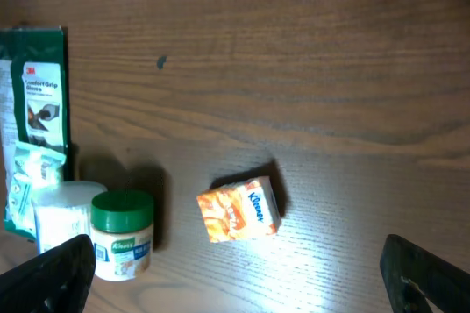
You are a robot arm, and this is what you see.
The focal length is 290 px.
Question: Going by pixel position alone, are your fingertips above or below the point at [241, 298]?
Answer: In the photo, the fingertips are above the point at [241, 298].

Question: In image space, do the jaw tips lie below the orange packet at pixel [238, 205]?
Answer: Yes.

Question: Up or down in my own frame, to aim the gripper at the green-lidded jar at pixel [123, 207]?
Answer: To aim directly at the green-lidded jar at pixel [123, 207], the end effector must shift, in its own frame, down.

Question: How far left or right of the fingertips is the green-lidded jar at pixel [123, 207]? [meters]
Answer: The sideways correction needed to align the end effector with the green-lidded jar at pixel [123, 207] is 0.117 meters left.

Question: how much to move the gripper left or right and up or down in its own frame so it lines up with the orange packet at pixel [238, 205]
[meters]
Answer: Aligning the claw with the orange packet at pixel [238, 205] in the gripper's own frame takes 0.003 meters right and 0.081 meters down.

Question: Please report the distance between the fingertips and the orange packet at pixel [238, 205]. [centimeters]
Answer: Straight-line range from the fingertips to the orange packet at pixel [238, 205]: 17.2 centimeters.

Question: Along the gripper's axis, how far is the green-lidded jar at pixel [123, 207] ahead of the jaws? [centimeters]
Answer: The along-axis distance from the fingertips to the green-lidded jar at pixel [123, 207] works out to 17.6 centimeters.

